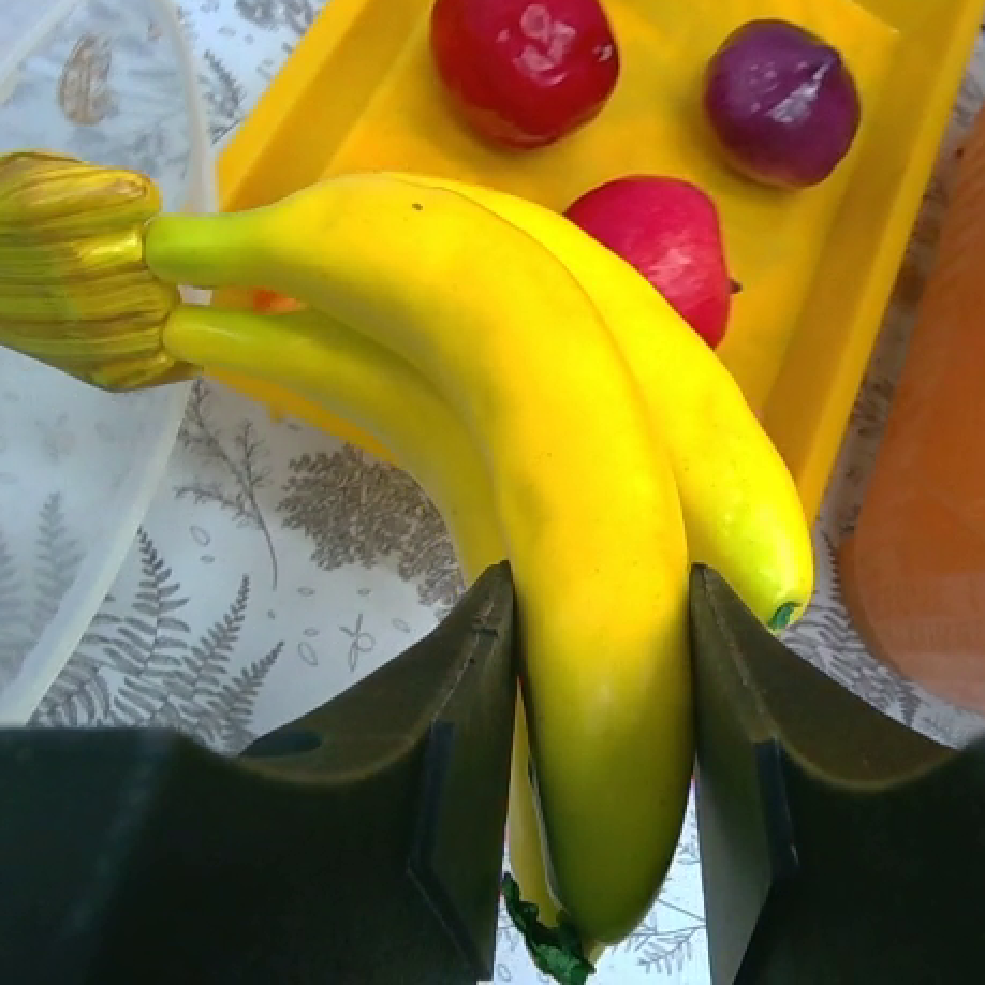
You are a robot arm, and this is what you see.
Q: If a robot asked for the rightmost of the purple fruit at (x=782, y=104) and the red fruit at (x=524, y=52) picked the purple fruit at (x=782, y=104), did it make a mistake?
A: No.
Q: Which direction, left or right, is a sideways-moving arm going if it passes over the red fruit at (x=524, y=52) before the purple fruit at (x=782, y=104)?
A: Right.
